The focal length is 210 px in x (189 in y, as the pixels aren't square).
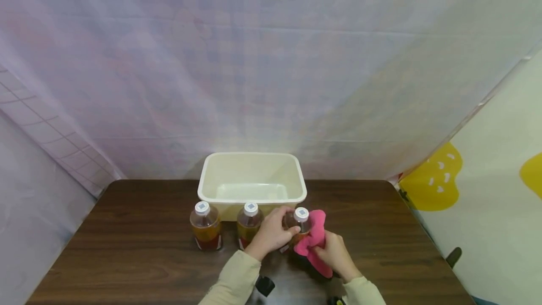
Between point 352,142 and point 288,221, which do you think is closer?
point 288,221

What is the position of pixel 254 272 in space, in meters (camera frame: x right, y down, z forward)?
(-0.017, 0.233, 0.366)

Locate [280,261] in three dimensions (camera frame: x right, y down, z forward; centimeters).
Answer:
(4.3, 30.8, 53.5)

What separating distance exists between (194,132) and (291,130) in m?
0.260

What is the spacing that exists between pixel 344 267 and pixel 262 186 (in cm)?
36.2

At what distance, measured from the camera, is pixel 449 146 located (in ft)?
1.932

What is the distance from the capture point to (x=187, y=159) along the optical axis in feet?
2.151

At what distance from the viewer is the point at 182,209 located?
0.634 metres

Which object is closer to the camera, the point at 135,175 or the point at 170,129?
the point at 170,129

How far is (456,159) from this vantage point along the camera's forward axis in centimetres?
56.1

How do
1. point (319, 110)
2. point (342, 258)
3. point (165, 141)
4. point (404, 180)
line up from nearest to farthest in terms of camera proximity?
point (342, 258), point (319, 110), point (165, 141), point (404, 180)

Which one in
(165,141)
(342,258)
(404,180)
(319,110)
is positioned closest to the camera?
(342,258)

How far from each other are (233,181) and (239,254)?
0.324 m

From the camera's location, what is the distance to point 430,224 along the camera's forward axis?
0.615 metres

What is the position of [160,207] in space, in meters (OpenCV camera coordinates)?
(-0.315, 0.183, 0.633)

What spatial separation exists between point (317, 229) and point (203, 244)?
0.285m

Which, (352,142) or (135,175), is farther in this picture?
(135,175)

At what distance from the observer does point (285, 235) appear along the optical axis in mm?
407

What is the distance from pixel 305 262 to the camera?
0.538 m

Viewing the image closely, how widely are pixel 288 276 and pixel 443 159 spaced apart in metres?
0.564

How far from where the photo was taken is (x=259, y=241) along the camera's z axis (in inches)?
15.64

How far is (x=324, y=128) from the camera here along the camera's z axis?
54.5 cm

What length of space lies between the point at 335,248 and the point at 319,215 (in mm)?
79
